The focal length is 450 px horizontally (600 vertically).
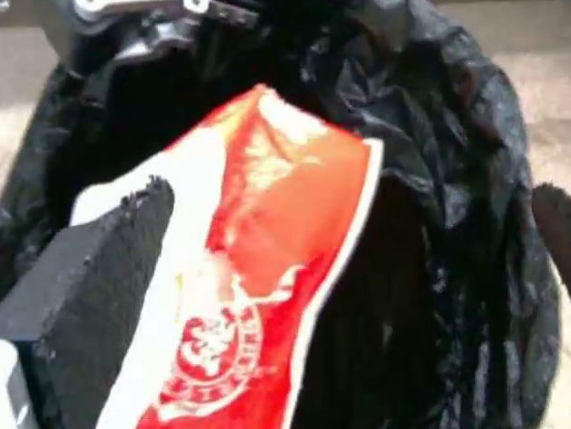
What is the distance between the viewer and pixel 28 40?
0.73 meters

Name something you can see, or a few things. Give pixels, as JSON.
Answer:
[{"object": "wrapper", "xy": [245, 297]}]

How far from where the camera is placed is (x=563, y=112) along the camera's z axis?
32.18 inches

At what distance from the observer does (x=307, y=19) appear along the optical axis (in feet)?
0.74

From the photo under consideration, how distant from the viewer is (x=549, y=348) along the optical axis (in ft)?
0.54

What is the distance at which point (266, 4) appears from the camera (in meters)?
0.23

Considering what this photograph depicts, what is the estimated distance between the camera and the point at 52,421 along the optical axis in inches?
3.00

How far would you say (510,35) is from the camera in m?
0.93

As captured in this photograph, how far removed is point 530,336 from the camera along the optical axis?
0.543ft
